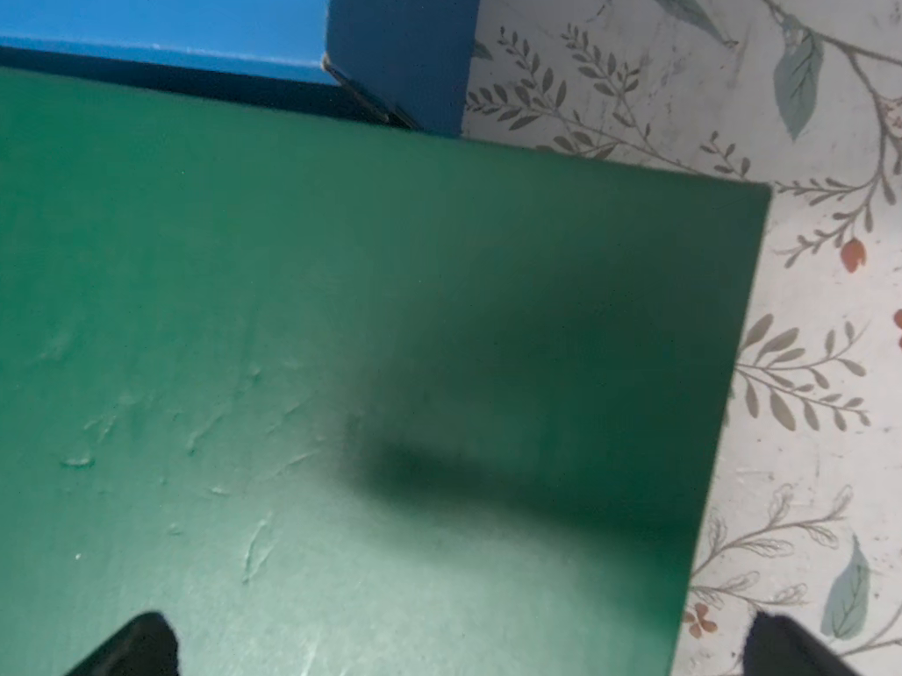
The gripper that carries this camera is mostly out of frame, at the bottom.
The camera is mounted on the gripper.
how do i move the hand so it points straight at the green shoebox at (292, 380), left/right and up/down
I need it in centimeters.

4.0 cm left and 1.8 cm up

